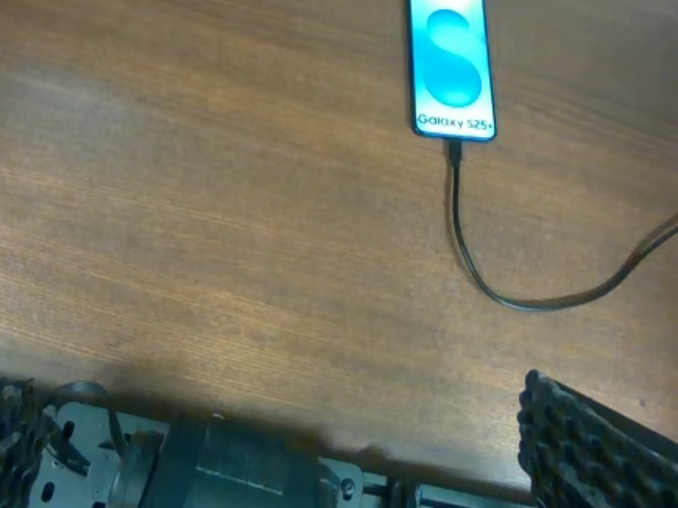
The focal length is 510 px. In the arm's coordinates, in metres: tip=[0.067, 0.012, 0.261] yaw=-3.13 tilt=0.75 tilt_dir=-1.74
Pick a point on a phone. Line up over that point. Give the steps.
Phone: at (449, 47)
Where the gripper would land: (218, 382)
Offset right in the picture ≈ 0.194 m
Offset up in the picture ≈ 0.293 m
Picture right, in the arm's axes = (cos(yaw), sin(yaw)) = (cos(-3.13), sin(-3.13)) = (-1.000, -0.012)
Picture up, in the arm's axes = (-sin(yaw), cos(yaw)) = (0.012, -1.000)
Move = offset right · picture right + offset up · picture up = 0.194 · (-1.000, -0.012) + 0.293 · (0.012, -1.000) = (-0.190, -0.295) m
Target = tip + move = (0.067, 0.012) + (-0.190, -0.295) = (-0.123, -0.283) m
Distance to move = √((-0.190)² + (-0.295)²) = 0.351 m
Already lined up (within 0.02 m)? 0.351 ≥ 0.02, so no
